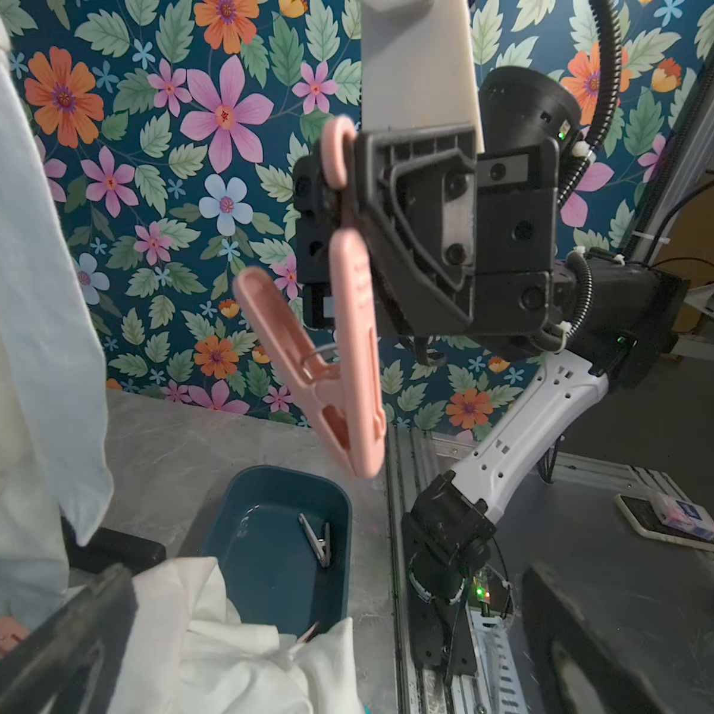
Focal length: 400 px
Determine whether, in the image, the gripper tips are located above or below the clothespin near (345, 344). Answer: Below.
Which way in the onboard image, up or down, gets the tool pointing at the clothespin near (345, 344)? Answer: Up.
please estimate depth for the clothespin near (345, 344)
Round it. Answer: About 0.09 metres.
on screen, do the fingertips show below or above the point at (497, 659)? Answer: Above.
